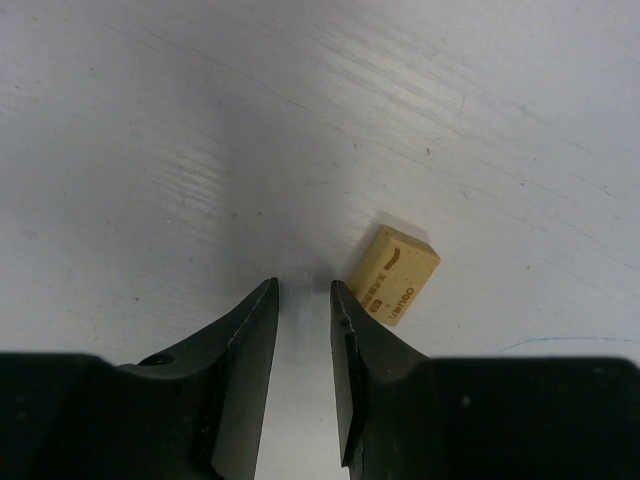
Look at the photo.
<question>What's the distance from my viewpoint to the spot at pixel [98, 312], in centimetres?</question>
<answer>14.9 cm</answer>
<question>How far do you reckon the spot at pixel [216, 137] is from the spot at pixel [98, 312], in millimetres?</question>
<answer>83 mm</answer>
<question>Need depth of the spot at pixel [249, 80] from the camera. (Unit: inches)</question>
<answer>4.6 in</answer>
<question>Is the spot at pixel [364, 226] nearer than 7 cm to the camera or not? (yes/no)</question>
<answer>no</answer>
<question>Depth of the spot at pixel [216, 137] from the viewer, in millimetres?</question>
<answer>124 mm</answer>
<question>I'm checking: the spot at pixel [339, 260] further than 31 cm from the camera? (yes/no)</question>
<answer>no</answer>
